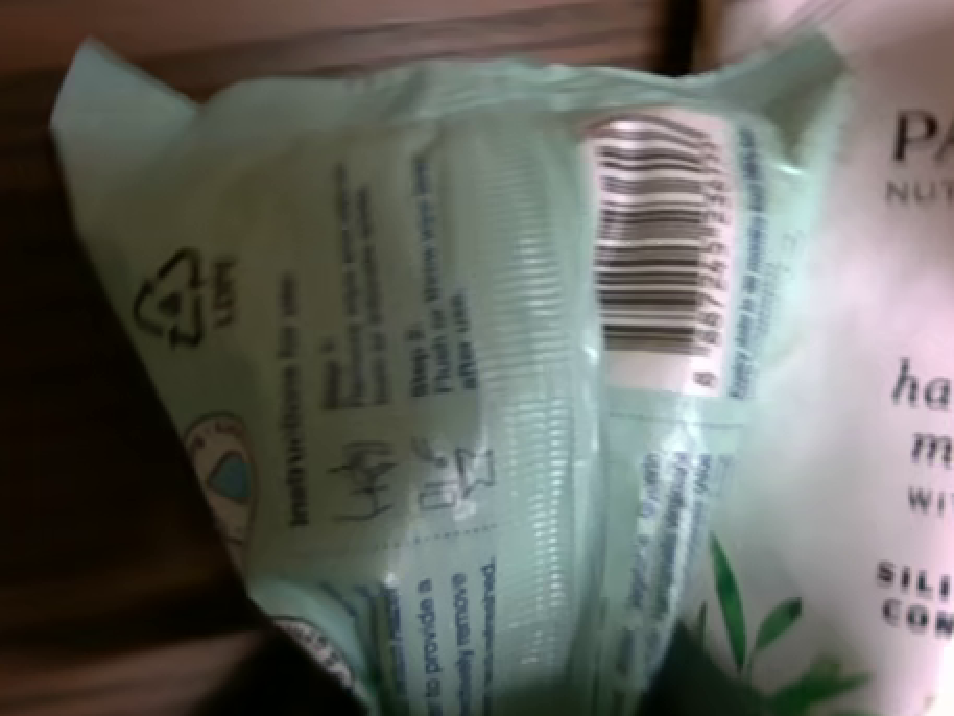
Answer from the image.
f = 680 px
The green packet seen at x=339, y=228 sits 5.7 cm from the gripper's fingertips.
